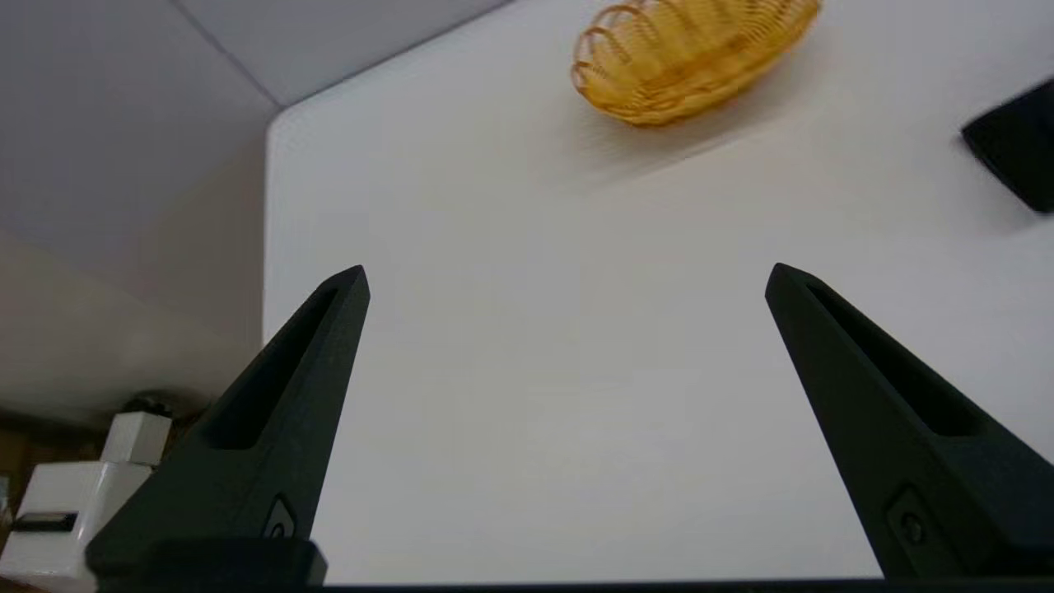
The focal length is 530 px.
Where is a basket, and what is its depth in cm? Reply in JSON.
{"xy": [692, 59], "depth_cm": 40.9}
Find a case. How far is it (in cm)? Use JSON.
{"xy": [1018, 148], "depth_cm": 30.6}
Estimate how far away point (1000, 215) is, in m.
0.309
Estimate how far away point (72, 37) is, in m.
0.472
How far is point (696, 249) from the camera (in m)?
0.362
